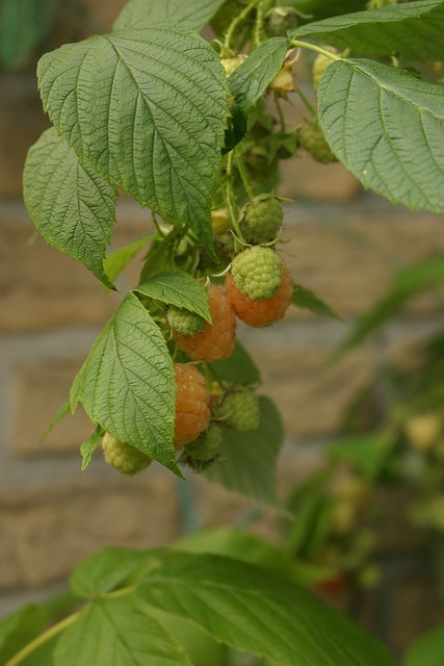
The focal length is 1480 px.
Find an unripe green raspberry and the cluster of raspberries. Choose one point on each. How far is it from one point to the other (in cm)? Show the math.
Unripe green raspberry: at (257, 273), depth ≈ 38.4 cm
Cluster of raspberries: at (216, 342), depth ≈ 39.9 cm
Offset across the image ≈ 2.1 cm
Depth offset = 39.9 - 38.4 = 1.5 cm
Total distance = √(offset across the image² + depth offset²) = √(2.1² + 1.5²) = 2.6 cm
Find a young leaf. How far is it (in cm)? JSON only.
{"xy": [146, 107], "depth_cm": 37.3}
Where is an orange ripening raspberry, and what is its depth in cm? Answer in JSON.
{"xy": [189, 405], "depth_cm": 39.2}
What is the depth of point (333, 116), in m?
0.374
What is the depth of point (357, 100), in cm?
37.8
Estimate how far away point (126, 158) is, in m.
0.371
